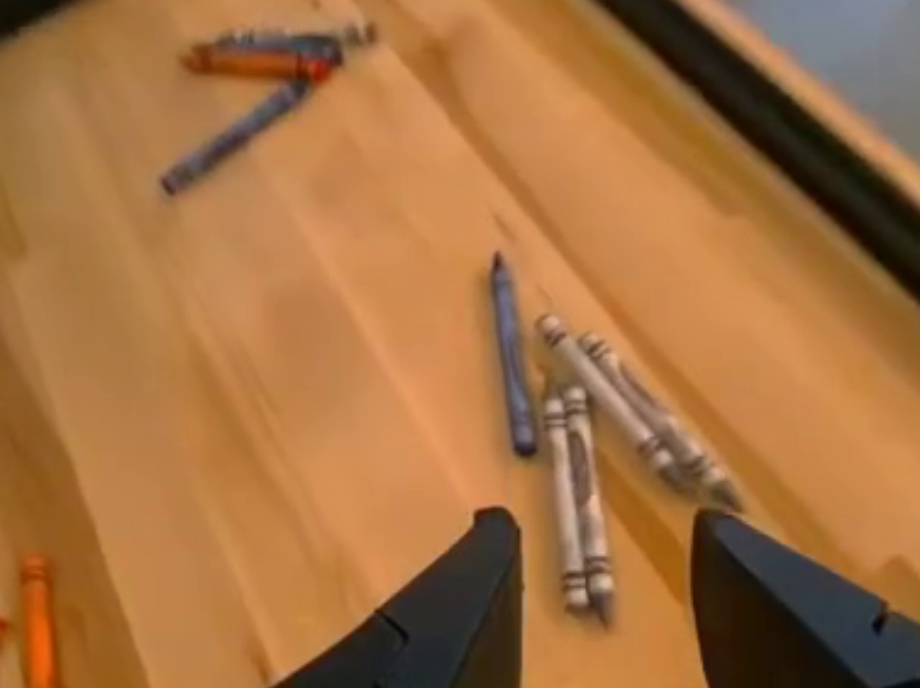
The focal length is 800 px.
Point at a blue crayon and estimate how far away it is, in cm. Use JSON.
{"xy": [518, 406], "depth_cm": 30.7}
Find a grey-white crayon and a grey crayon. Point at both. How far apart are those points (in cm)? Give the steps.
Grey-white crayon: pixel (611, 403), depth ≈ 30.0 cm
Grey crayon: pixel (189, 172), depth ≈ 39.5 cm
Gap in the image plane ≈ 23.3 cm
Depth gap = 39.5 - 30.0 = 9.5 cm
Distance = √(gap in the image plane² + depth gap²) = √(23.3² + 9.5²) = 25.2 cm
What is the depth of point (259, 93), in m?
0.414
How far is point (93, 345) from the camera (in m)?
0.363
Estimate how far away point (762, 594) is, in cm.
8.0
